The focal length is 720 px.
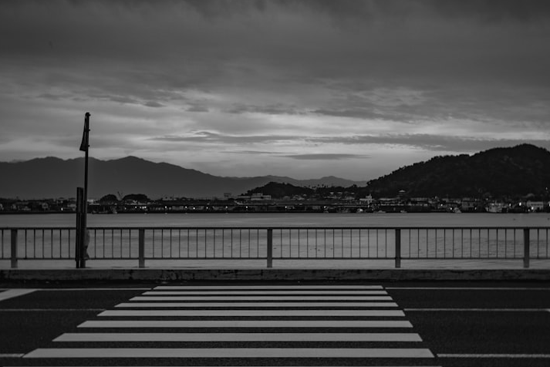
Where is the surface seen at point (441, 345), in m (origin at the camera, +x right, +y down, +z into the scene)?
(2.04, 1.98, 8.94)

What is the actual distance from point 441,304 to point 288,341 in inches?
169

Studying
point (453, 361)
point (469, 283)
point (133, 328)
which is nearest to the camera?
point (453, 361)

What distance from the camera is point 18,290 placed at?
14878 millimetres

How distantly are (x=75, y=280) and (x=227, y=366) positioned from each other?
9.80 m

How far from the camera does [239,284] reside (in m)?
15.8

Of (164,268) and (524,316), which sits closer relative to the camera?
(524,316)

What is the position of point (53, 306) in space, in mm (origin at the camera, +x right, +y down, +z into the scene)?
(-3825, 2126, 12353)

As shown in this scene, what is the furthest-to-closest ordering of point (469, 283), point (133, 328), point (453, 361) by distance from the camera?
point (469, 283), point (133, 328), point (453, 361)

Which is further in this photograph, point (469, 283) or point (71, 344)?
point (469, 283)

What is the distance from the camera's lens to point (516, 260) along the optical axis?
68.6ft

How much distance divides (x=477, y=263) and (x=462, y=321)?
10.5 metres

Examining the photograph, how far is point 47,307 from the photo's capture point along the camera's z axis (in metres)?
12.2

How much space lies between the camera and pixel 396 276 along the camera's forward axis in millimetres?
16551

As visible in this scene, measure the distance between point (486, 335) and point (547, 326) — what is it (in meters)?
1.23

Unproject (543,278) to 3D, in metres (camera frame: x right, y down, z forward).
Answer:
(6.12, 2.17, 16.66)

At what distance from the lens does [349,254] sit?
255 feet

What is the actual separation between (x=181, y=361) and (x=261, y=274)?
865 centimetres

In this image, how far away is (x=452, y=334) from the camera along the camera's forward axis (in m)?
9.67

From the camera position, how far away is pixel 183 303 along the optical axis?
41.9 feet

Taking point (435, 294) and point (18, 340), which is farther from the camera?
point (435, 294)

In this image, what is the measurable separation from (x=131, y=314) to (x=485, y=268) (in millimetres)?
8805

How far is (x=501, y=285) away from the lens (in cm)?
1561
